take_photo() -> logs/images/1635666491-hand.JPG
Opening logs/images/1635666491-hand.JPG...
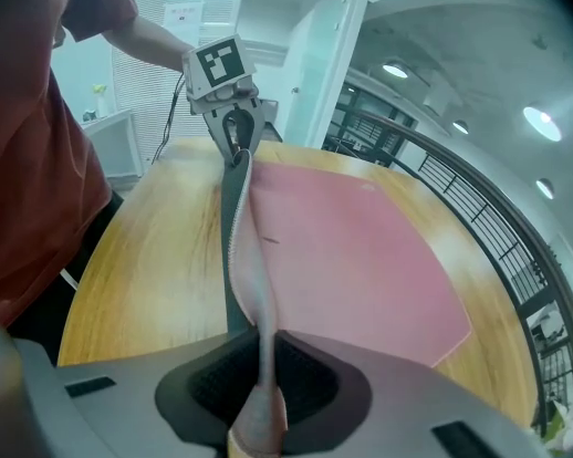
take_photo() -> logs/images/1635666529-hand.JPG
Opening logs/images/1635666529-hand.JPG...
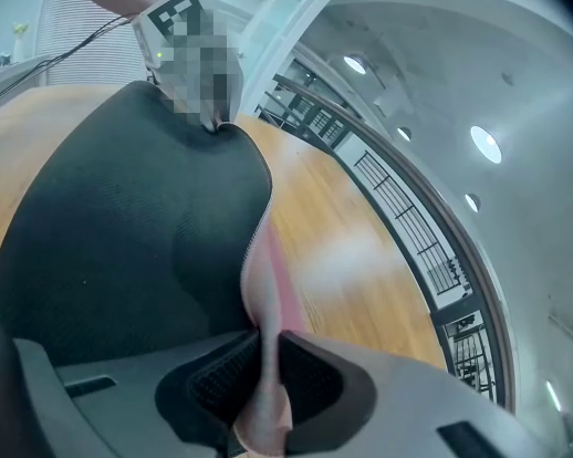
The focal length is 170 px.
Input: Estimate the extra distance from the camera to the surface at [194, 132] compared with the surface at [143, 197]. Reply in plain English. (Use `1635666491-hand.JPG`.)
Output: Subtracting the depth of the surface at [143, 197] from that of the surface at [194, 132] gives 119 cm.
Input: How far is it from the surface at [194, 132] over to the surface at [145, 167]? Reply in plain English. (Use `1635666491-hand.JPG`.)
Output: The 3D distance between the surface at [194, 132] and the surface at [145, 167] comes to 73 cm.
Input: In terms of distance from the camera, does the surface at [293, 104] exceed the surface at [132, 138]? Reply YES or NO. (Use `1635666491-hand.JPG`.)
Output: YES
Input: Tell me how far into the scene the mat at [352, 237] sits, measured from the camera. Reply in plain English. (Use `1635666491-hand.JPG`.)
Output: From the lens, the mat at [352, 237] is about 24 cm away.
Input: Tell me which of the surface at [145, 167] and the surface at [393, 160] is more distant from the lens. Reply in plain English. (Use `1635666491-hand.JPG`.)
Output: Between the surface at [145, 167] and the surface at [393, 160], the greater distance from the camera belongs to the surface at [145, 167].
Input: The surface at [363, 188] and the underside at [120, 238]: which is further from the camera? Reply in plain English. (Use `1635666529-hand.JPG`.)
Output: Of the surface at [363, 188] and the underside at [120, 238], the one with the larger depth is the surface at [363, 188].
